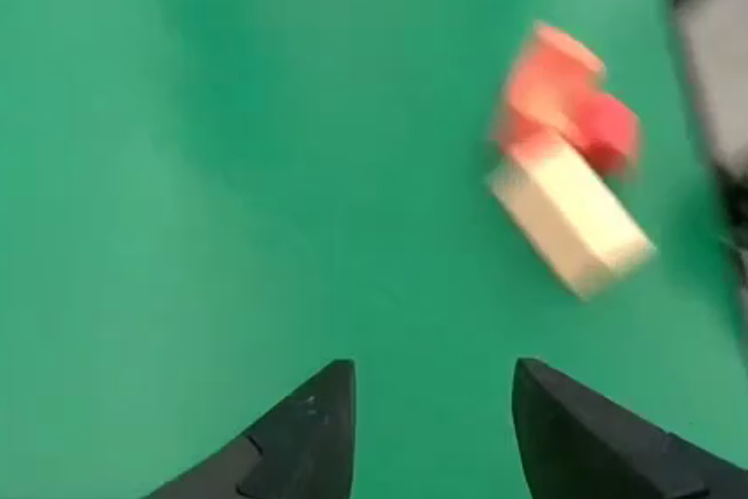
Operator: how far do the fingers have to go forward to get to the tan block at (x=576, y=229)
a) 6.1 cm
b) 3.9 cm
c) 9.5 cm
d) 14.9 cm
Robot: d)
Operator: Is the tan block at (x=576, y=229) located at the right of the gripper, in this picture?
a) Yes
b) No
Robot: a)
